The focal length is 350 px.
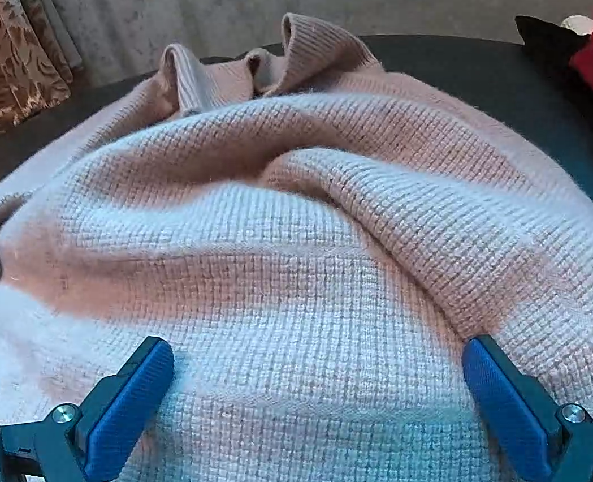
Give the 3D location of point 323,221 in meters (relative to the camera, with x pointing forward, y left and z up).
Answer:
(0.129, -0.010, 0.007)

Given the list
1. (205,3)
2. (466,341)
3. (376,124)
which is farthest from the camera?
(205,3)

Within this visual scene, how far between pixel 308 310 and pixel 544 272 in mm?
80

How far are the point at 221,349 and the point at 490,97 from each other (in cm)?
23.1

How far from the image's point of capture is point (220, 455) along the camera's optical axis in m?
0.09

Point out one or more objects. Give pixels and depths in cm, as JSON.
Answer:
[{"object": "tabletop", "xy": [476, 66], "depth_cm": 23.8}]

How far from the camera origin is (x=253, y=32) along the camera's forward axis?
1.573 ft

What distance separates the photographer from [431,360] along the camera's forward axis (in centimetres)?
10.1

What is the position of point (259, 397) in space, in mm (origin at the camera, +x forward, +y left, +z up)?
(98, 12, -47)

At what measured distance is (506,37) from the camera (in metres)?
0.39

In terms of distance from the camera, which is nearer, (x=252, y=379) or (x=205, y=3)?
(x=252, y=379)

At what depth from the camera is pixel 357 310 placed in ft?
0.37

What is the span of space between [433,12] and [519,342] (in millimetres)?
497

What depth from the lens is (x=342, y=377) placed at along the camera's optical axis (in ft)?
0.32

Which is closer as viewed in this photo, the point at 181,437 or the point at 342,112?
the point at 181,437

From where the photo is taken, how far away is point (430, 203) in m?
0.12

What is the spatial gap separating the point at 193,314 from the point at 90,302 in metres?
0.06

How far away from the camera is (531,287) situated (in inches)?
3.70
